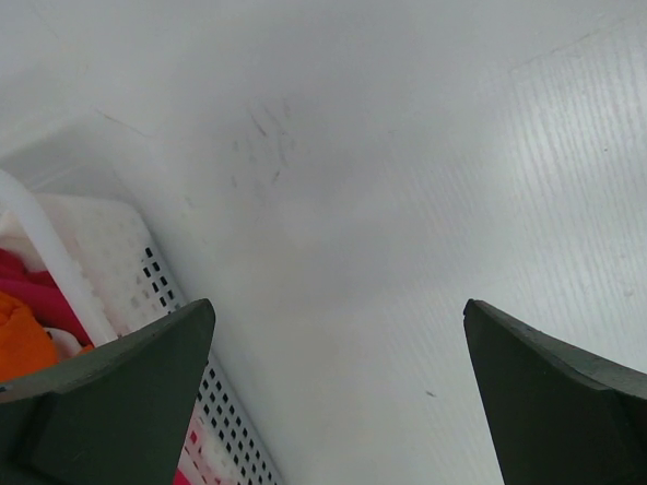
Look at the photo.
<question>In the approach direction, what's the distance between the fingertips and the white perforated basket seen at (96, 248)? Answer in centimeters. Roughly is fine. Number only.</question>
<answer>7</answer>
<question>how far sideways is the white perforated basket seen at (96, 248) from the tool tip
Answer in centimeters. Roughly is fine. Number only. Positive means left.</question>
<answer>13</answer>
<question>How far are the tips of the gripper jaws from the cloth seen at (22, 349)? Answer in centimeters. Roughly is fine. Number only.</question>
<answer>14</answer>
